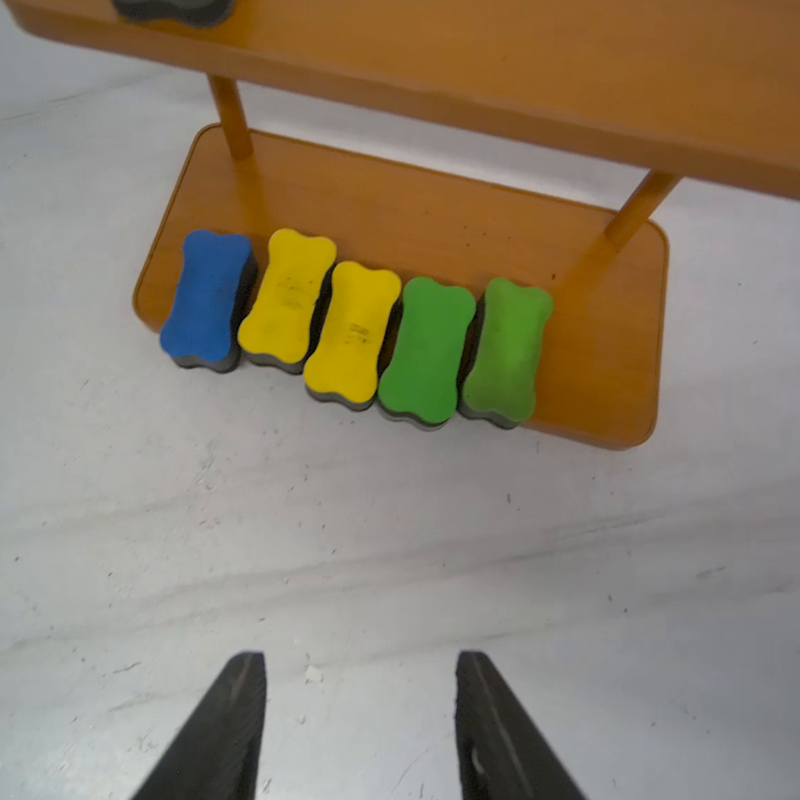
The gripper's remaining advance to be level with the blue eraser at column 220, row 267 is 19 cm.
The left-right offset of the blue eraser at column 220, row 267 with respect to the end effector is 8 cm left.
In the gripper frame, the blue eraser at column 220, row 267's up/down displacement from the approach line is 4 cm up.
